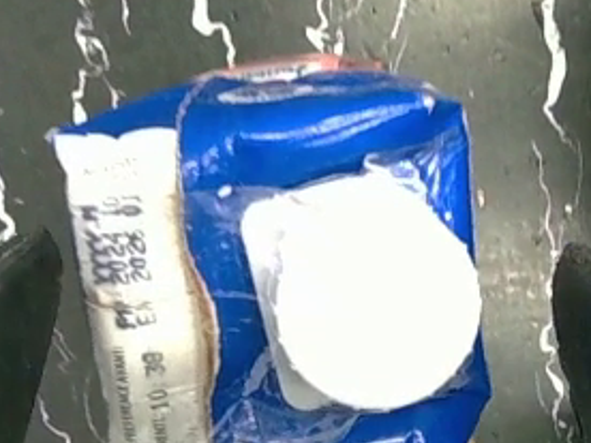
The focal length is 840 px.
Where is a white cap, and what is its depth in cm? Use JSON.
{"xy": [365, 287], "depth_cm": 11.2}
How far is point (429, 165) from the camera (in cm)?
13.0
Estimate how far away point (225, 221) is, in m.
0.12
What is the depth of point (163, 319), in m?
0.12
